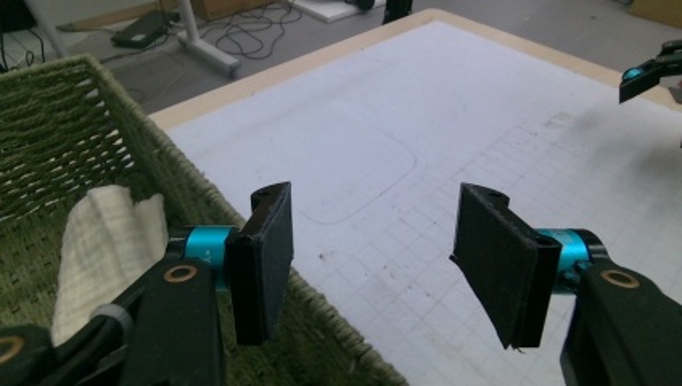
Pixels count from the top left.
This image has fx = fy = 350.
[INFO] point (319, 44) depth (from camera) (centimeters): 198.2
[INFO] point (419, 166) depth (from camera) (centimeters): 36.5
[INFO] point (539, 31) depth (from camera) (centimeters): 223.3
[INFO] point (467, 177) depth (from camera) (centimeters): 35.6
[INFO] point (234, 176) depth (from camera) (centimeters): 34.8
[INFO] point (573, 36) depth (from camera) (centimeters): 219.9
